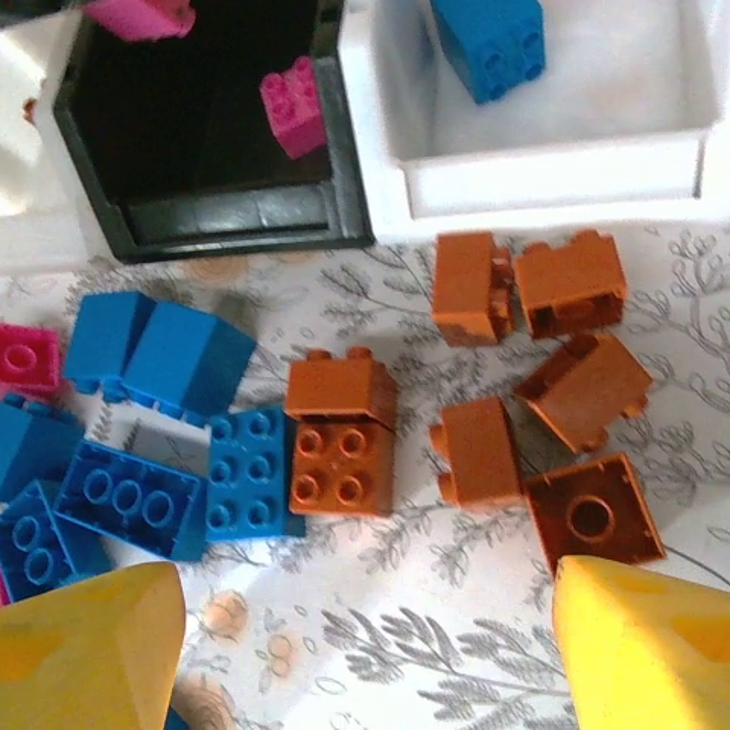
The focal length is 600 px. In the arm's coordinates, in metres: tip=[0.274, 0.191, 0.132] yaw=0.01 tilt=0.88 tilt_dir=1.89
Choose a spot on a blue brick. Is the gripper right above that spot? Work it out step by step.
Blue brick: pixel (20, 441)
Going straight down, the gripper lands at: (493, 595)
Error right in the picture ≈ -0.183 m
Error up in the picture ≈ 0.063 m
Picture right, in the arm's axes = (cos(yaw), sin(yaw)) = (cos(0.01), sin(0.01)) = (1.000, 0.010)
Picture up, in the arm's axes = (-sin(yaw), cos(yaw)) = (-0.010, 1.000)
Move = error right · picture right + error up · picture up = -0.183 · (1.000, 0.010) + 0.063 · (-0.010, 1.000) = (-0.184, 0.061) m
Target = tip + move = (0.274, 0.191) + (-0.184, 0.061) = (0.090, 0.252) m
Distance to move = √((-0.184)² + 0.061²) = 0.194 m
Lined up (within 0.02 m)? 0.194 ≥ 0.02, so no
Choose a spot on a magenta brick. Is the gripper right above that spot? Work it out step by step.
Magenta brick: pixel (288, 92)
Going straight down, the gripper lands at: (493, 595)
Error right in the picture ≈ -0.065 m
Error up in the picture ≈ 0.214 m
Picture right, in the arm's axes = (cos(yaw), sin(yaw)) = (cos(0.01), sin(0.01)) = (1.000, 0.010)
Picture up, in the arm's axes = (-sin(yaw), cos(yaw)) = (-0.010, 1.000)
Move = error right · picture right + error up · picture up = -0.065 · (1.000, 0.010) + 0.214 · (-0.010, 1.000) = (-0.067, 0.213) m
Target = tip + move = (0.274, 0.191) + (-0.067, 0.213) = (0.207, 0.404) m
Distance to move = √((-0.067)² + 0.213²) = 0.223 m
Lined up (within 0.02 m)? 0.223 ≥ 0.02, so no
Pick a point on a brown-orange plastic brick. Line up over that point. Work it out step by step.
Brown-orange plastic brick: pixel (572, 285)
Going straight down, the gripper lands at: (493, 595)
Error right in the picture ≈ 0.040 m
Error up in the picture ≈ 0.090 m
Picture right, in the arm's axes = (cos(yaw), sin(yaw)) = (cos(0.01), sin(0.01)) = (1.000, 0.010)
Picture up, in the arm's axes = (-sin(yaw), cos(yaw)) = (-0.010, 1.000)
Move = error right · picture right + error up · picture up = 0.040 · (1.000, 0.010) + 0.090 · (-0.010, 1.000) = (0.039, 0.090) m
Target = tip + move = (0.274, 0.191) + (0.039, 0.090) = (0.313, 0.281) m
Distance to move = √(0.039² + 0.090²) = 0.098 m
Lined up to begin with (within 0.02 m)? 0.098 ≥ 0.02, so no
